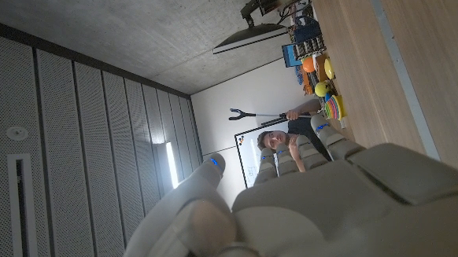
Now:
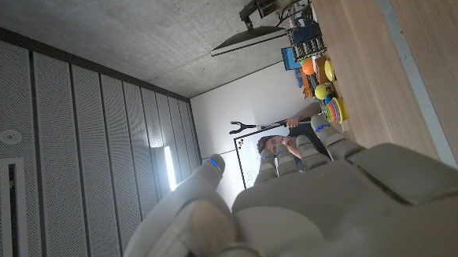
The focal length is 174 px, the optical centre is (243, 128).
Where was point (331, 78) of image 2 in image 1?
[331, 77]
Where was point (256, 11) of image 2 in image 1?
[258, 9]
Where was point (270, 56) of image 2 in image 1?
[270, 53]
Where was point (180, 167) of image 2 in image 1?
[182, 163]
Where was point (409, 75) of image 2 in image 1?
[400, 77]
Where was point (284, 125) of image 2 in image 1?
[284, 120]
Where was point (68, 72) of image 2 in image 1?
[71, 69]
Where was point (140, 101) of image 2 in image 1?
[142, 98]
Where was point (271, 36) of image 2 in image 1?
[271, 34]
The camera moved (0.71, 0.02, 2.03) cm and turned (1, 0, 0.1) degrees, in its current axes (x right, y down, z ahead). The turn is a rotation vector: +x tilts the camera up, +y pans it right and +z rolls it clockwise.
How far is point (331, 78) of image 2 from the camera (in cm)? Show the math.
Match in image 1: (331, 77)
Lens distortion: small, but non-square pixels can throw off triangulation
Depth ≈ 58.2 cm
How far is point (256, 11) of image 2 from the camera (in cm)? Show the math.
Match in image 1: (258, 9)
Lens distortion: small, but non-square pixels can throw off triangulation
Depth ≈ 138.8 cm
